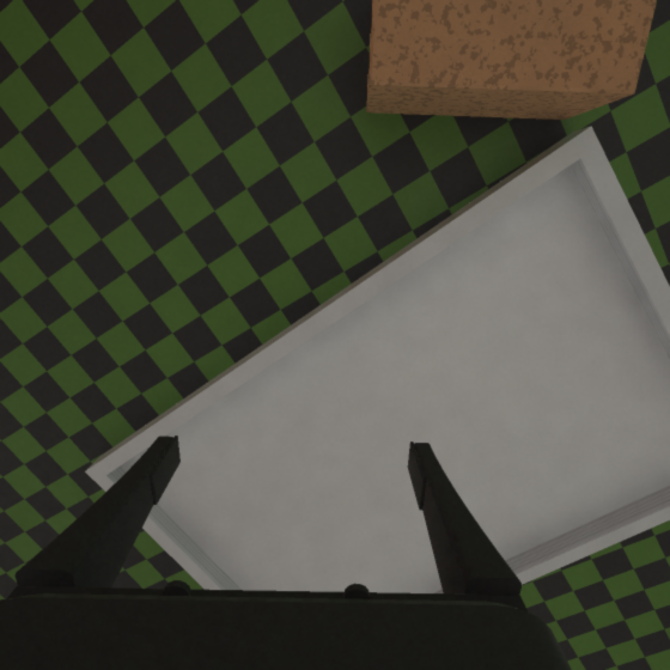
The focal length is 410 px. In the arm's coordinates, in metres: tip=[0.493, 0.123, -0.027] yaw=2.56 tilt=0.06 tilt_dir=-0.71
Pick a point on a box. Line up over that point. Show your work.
Box: at (505, 56)
Where the gripper would land: (313, 377)
Offset right in the picture: about 0.058 m
Offset up in the picture: about 0.122 m
Picture right, in the arm's axes = (cos(yaw), sin(yaw)) = (cos(2.56), sin(2.56)) = (-0.836, 0.549)
Picture up, in the arm's axes = (-sin(yaw), cos(yaw)) = (-0.549, -0.836)
Move = offset right * picture right + offset up * picture up = 0.058 * (-0.836, 0.549) + 0.122 * (-0.549, -0.836) = (-0.115, -0.070) m
Target = tip + move = (0.493, 0.123) + (-0.115, -0.070) = (0.378, 0.053) m
Distance to move = sqrt((-0.115)^2 + (-0.070)^2) = 0.135 m
Already lined up (within 0.02 m)? 0.135 >= 0.02, so no
